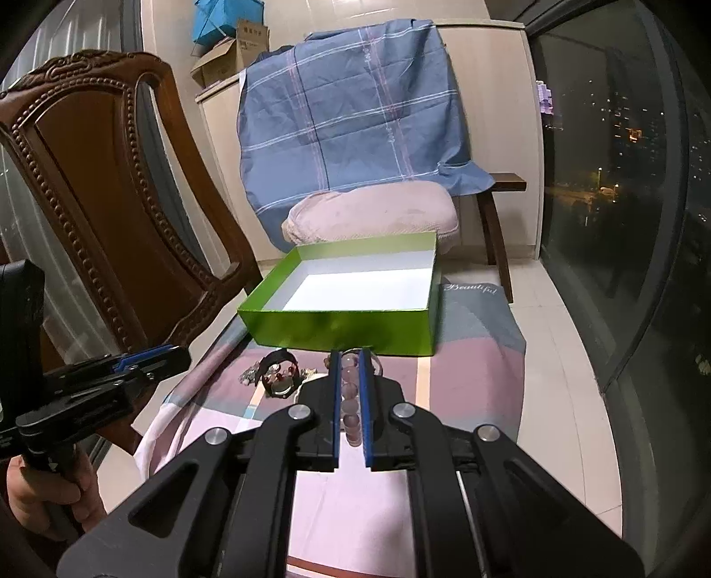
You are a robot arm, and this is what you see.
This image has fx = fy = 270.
* **the spot at pixel (357, 82) depth (from camera):** 0.839m
* **less depth (the spot at pixel (253, 172) vs the spot at pixel (471, 311)):** the spot at pixel (471, 311)
* **the spot at pixel (310, 437) vs the spot at pixel (142, 345) nearer:** the spot at pixel (310, 437)
* **camera-to-spot at pixel (505, 221) distance:** 1.057m
* **sensor-to-spot at pixel (503, 465) distance:** 0.053m
* **the spot at pixel (471, 311) to the spot at pixel (357, 82) straight line:** 0.974m
